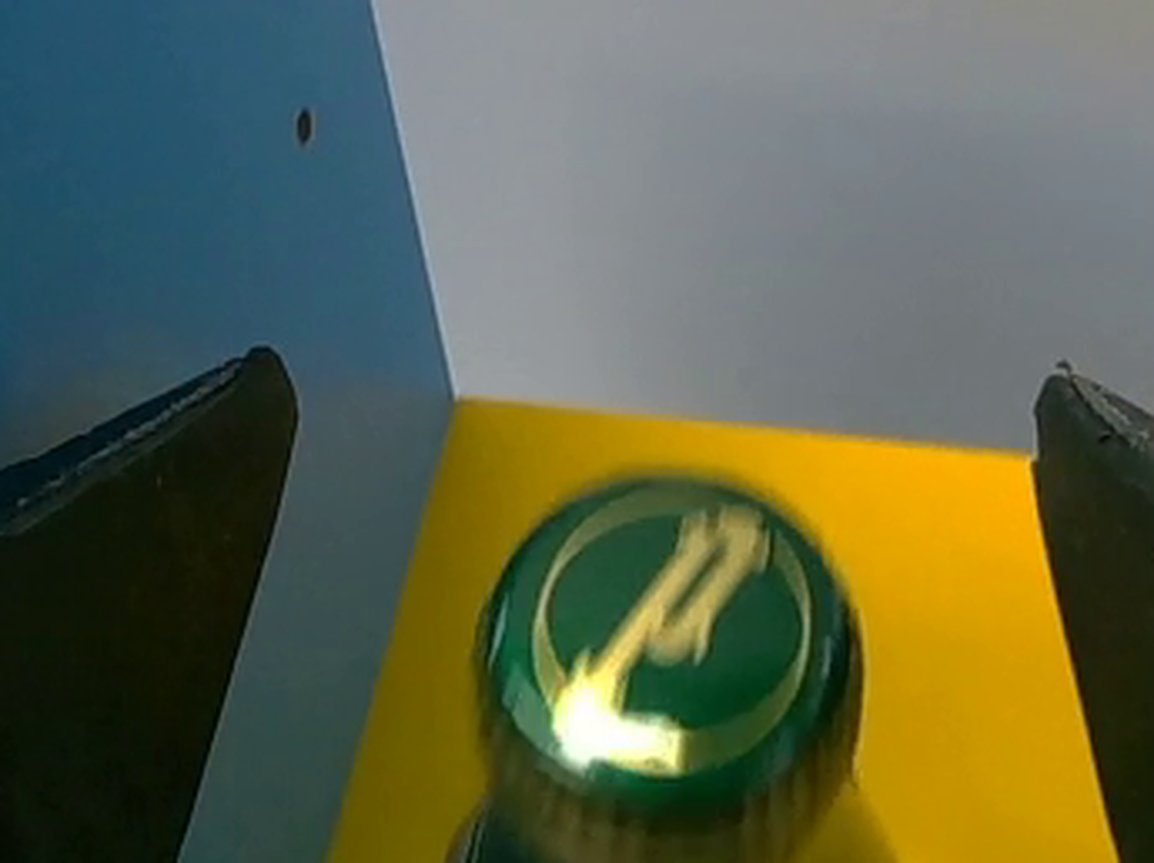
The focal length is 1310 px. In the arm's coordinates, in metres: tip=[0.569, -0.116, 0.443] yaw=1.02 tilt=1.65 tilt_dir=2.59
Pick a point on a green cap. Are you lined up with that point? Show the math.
Green cap: at (667, 643)
Going straight down, the gripper lands at: (634, 852)
Gap right in the picture ≈ 0.001 m
Gap up in the picture ≈ -0.050 m, ignoring height (the point only appears above the landing spot because of the viewpoint)
Picture right, in the arm's axes = (cos(yaw), sin(yaw)) = (cos(1.02), sin(1.02)) = (0.523, 0.852)
Picture up, in the arm's axes = (-sin(yaw), cos(yaw)) = (-0.852, 0.523)
Move = gap right × picture right + gap up × picture up = 0.001 × (0.523, 0.852) + (-0.050) × (-0.852, 0.523) = (0.043, -0.025) m
Goal = tip + move = (0.569, -0.116) + (0.043, -0.025) = (0.612, -0.141) m
Distance to move = √(0.043² + (-0.025)²) = 0.050 m
Lined up (within 0.02 m)? 0.050 ≥ 0.02, so no
